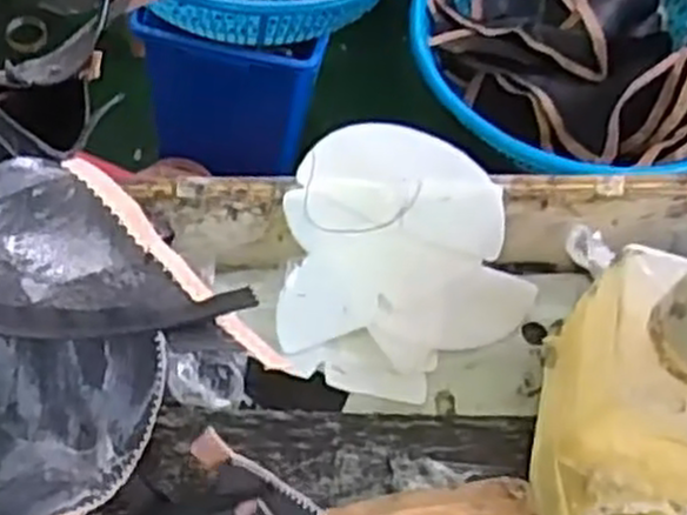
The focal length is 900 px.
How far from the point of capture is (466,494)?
1.898 feet

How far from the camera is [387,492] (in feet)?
1.918

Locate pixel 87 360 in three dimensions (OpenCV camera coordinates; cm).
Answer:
(-14.5, 5.8, 49.6)

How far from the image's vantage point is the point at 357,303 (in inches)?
24.90

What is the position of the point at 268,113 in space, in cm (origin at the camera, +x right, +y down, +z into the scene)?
(-11.2, -20.6, 129.0)

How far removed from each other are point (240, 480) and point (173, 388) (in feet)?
0.484

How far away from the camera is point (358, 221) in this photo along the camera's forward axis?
24.52 inches

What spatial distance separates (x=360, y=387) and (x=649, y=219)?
9.67 inches

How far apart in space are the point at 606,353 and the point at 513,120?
93.2 centimetres

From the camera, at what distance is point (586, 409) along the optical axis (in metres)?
0.547

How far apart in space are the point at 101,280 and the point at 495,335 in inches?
13.01

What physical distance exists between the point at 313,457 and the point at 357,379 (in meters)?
0.072

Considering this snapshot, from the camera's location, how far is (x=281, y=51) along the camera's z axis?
3.941ft

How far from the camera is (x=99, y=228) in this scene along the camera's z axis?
446mm

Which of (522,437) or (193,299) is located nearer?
(193,299)

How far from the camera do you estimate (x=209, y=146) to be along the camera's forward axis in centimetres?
133.7

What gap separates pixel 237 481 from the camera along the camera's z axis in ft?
1.526

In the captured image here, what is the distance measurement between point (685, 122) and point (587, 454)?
90.3cm

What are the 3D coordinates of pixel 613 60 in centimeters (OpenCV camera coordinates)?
(38.7, -28.8, 137.4)
